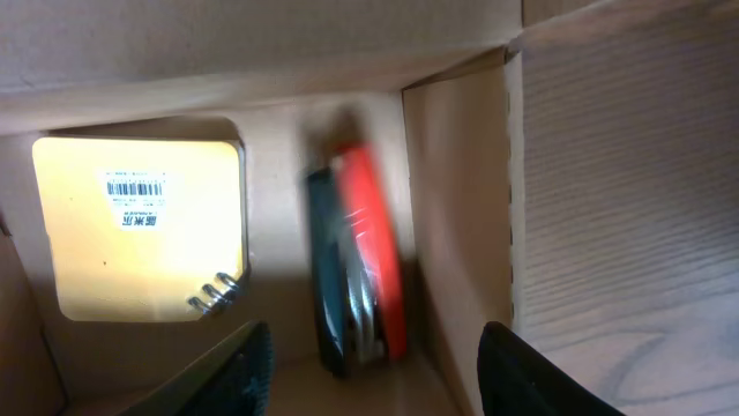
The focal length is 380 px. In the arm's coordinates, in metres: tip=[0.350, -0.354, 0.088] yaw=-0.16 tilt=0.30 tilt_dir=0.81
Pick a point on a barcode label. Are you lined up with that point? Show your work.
Barcode label: pixel (137, 225)
Going straight down, the gripper lands at: (342, 252)
Error right in the image: about -0.083 m
Error up in the image: about 0.013 m
Image right, in the arm's axes = (cos(yaw), sin(yaw)) = (cos(-0.16), sin(-0.16)) = (0.987, -0.159)
Image up, in the arm's axes = (-sin(yaw), cos(yaw)) = (0.159, 0.987)
Move = error right * image right + error up * image up = -0.083 * (0.987, -0.159) + 0.013 * (0.159, 0.987) = (-0.080, 0.026) m
New position = tip + move = (0.350, -0.354) + (-0.080, 0.026) = (0.270, -0.328) m
Distance to move = sqrt((-0.080)^2 + 0.026^2) = 0.084 m
Lined up (within 0.02 m)? 0.084 >= 0.02, so no
